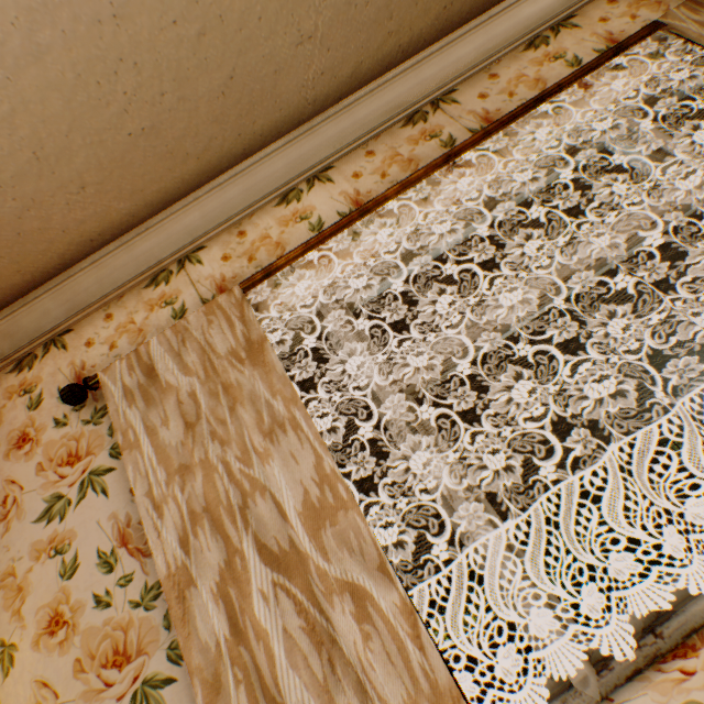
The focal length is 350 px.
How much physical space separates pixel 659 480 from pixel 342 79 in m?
17.4

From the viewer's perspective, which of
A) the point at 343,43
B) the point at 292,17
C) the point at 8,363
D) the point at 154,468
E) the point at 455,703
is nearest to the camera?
the point at 455,703

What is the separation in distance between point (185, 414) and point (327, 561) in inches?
30.8

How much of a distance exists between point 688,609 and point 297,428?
1347 mm

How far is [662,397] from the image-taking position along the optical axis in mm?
33375

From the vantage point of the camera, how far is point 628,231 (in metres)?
1.54

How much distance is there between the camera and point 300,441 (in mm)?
1294

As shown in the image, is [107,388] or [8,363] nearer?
[107,388]

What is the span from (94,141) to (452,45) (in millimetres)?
1871

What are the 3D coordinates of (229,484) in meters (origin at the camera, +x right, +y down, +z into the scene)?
(-0.45, 0.49, 1.30)

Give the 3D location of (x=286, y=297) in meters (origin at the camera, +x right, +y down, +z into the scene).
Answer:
(-0.31, -0.26, 1.67)

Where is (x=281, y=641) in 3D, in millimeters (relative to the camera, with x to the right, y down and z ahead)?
(-219, 897, 1089)

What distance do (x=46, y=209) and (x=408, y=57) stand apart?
1.97 m

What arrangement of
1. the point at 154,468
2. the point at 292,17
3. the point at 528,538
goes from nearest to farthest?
the point at 154,468 < the point at 292,17 < the point at 528,538

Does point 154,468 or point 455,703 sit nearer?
point 455,703

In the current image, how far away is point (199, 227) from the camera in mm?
1865

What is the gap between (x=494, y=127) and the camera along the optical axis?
1657 millimetres

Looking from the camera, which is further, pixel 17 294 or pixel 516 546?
pixel 17 294

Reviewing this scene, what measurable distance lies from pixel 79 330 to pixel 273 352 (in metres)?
1.16

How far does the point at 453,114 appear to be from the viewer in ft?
6.18

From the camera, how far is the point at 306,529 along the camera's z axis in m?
1.18

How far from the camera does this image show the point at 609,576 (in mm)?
11273

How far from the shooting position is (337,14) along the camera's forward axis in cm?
159
